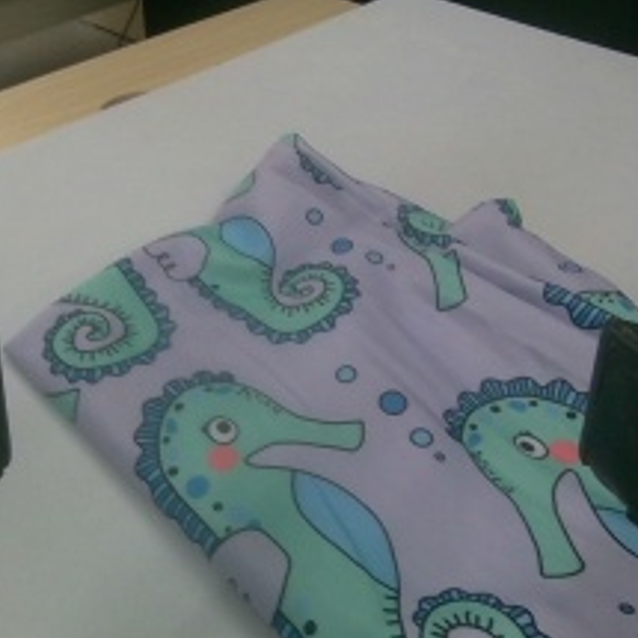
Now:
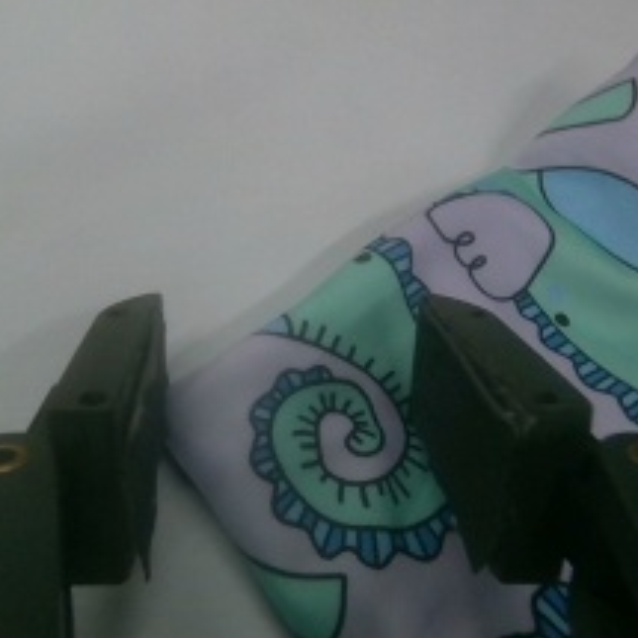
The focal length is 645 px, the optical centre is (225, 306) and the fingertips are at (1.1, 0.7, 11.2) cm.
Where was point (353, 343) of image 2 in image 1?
[97, 298]
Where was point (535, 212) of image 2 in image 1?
[201, 240]
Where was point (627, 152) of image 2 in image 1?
[251, 205]
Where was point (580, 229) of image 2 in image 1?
[229, 245]
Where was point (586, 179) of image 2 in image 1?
[237, 222]
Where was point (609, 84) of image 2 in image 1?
[248, 175]
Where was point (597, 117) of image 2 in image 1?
[240, 191]
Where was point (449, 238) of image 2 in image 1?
[155, 256]
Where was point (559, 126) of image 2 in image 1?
[228, 198]
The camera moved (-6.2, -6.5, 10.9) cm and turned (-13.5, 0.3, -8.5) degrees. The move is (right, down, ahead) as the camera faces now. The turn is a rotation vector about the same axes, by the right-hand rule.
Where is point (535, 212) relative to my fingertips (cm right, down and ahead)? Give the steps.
Match in image 1: (201, 240)
Lens distortion: small
With the camera's turn undone = (201, 240) rotated by (13.5, -0.3, 8.5) degrees = (218, 77)
Parallax in x = 218 - 535 = -317 px
Pixels from centre = 218 - 225 = -7 px
Depth = (focal length * move right - pixels from centre * move ahead) / parallax = (645 * (-6.2) - (-7) * 10.9) / (-317) = (-3999 - (-76.3)) / (-317) = -3922.7 / (-317) = 12.4 cm
Right of the camera = (x - centre x) * depth / focal length = (535 - 225) * 12.4 / 645 = 6.0 cm
Down from the camera = (y - centre y) * depth / focal length = (212 - 306) * 12.4 / 645 = -1.8 cm
Offset = (right, down, depth) - fingertips = (6.0, -1.8, 12.4) - (1.1, 0.7, 11.2) = (4.9, -2.5, 1.2) cm
Would the fingertips close on that exact spot? no
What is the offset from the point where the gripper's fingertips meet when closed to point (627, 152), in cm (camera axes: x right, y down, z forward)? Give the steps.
Match in image 1: (251, 205)
Lens distortion: small
With the camera's turn undone = (251, 205) rotated by (13.5, -0.3, 8.5) degrees = (277, 46)
Parallax in x = 277 - 627 = -350 px
Pixels from centre = 277 - 225 = 52 px
Depth = (focal length * move right - pixels from centre * move ahead) / parallax = (645 * (-6.2) - 52 * 10.9) / (-350) = (-3999 - 566.8) / (-350) = -4565.8 / (-350) = 13.0 cm
Right of the camera: about 8.2 cm
Down from the camera: about -3.2 cm
Offset = (right, down, depth) - fingertips = (8.2, -3.2, 13.0) - (1.1, 0.7, 11.2) = (7.1, -3.9, 1.8) cm
Would the fingertips close on that exact spot? no
